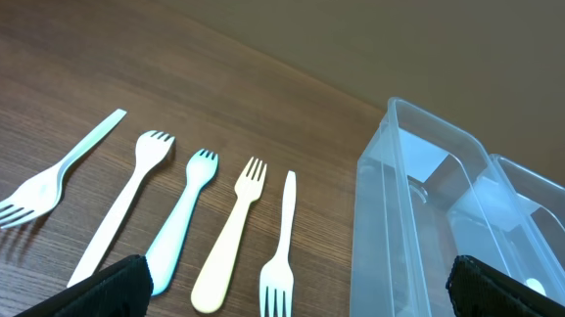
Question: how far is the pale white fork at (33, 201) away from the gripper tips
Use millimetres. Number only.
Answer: 218

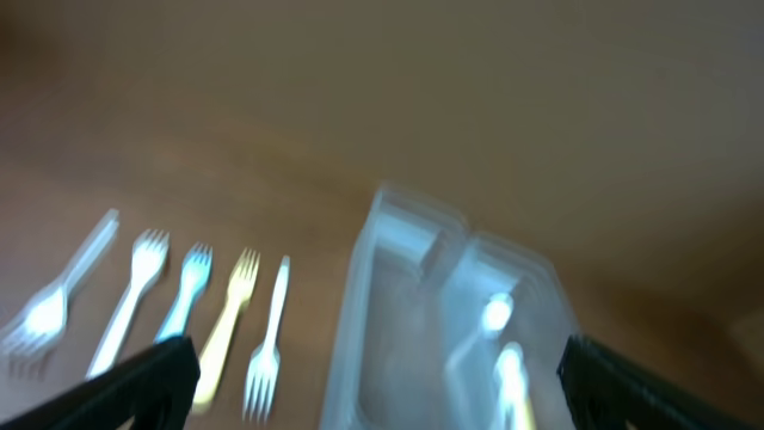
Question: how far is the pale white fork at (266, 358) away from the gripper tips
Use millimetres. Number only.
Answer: 315

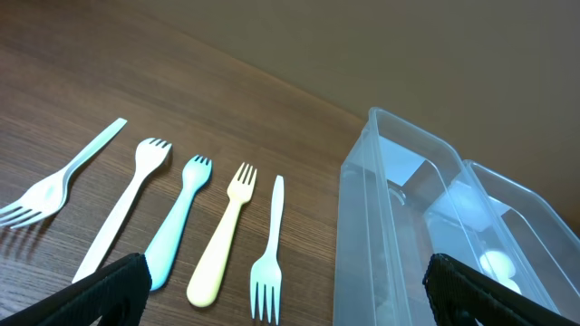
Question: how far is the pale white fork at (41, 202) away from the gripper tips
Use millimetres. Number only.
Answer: 219

